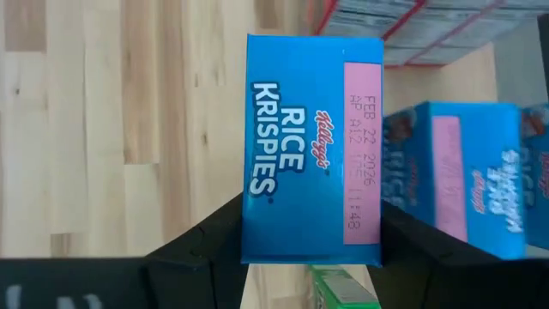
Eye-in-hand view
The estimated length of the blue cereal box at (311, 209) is 2.7 in.
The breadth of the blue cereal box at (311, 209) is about 1.6 in.
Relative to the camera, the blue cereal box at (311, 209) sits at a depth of 3.2 in.
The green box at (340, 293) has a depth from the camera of 11.0 in.
